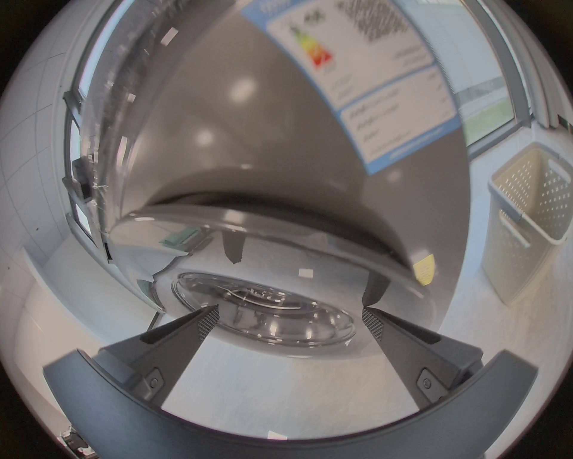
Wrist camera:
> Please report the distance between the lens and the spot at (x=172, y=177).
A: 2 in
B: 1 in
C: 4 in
C
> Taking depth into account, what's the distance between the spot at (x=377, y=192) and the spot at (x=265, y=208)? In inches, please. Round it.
3 in
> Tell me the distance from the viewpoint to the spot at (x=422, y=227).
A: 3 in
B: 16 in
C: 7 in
A
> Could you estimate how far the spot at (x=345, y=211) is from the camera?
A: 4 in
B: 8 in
A
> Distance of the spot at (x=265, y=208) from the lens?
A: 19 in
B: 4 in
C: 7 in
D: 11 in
B
